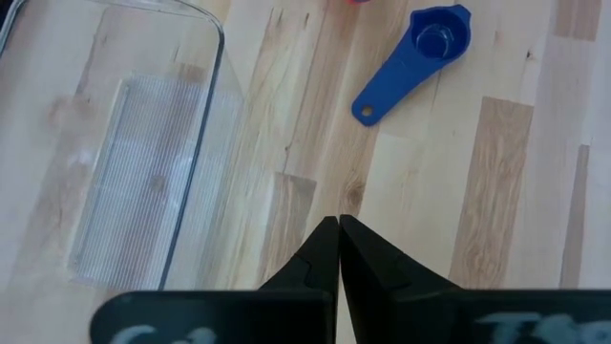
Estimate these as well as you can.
Looking through the camera, the basket at [125, 163] is about twelve inches away.
By my estimate, the point at [395, 140] is eleven inches from the camera.
Looking through the camera, the point at [176, 42] is about twelve inches away.
Relative to the camera, the point at [57, 41] sits at a depth of thirteen inches.
Along the camera's viewing axis, the point at [206, 38] is twelve inches out.
From the viewpoint of this photo, the point at [424, 29] is eleven inches away.
The direct distance between the basket at [125, 163] and the point at [424, 29] works out to twelve inches.
